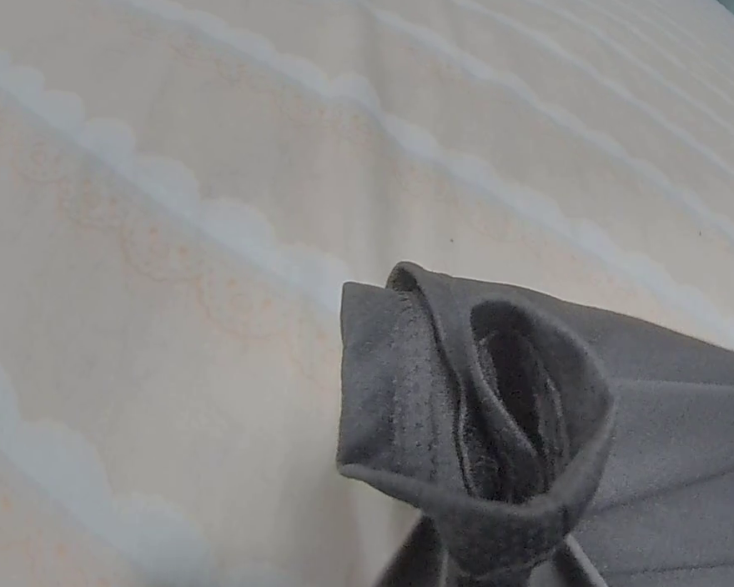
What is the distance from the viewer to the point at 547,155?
177 millimetres

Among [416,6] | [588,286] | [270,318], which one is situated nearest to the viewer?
[270,318]

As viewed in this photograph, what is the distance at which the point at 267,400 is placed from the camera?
0.106 meters

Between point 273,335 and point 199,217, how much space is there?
44 mm

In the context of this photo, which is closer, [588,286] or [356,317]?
[356,317]

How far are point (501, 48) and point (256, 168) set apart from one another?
170 mm

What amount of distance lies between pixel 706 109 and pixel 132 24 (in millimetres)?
389

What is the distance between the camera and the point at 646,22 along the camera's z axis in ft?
1.125

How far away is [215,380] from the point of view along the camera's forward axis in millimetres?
107

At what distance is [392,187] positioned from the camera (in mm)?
150

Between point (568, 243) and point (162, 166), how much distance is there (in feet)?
0.477

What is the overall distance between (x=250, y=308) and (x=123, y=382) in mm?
37

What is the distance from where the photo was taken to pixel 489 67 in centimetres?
20.7

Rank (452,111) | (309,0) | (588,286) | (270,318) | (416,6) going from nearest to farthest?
(270,318) < (588,286) < (452,111) < (309,0) < (416,6)

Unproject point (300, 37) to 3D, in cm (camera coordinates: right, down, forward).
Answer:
(-3.6, -11.6, 18.6)

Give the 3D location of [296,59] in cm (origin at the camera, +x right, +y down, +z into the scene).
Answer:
(-3.4, -9.9, 17.6)

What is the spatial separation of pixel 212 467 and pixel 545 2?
377mm

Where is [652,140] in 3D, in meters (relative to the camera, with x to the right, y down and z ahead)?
(0.164, -0.092, 0.208)

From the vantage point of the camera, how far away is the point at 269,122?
154mm

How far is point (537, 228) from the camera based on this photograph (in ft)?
0.503

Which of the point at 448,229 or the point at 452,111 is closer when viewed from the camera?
the point at 448,229

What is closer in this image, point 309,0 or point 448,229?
point 448,229

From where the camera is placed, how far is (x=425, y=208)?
5.85 inches
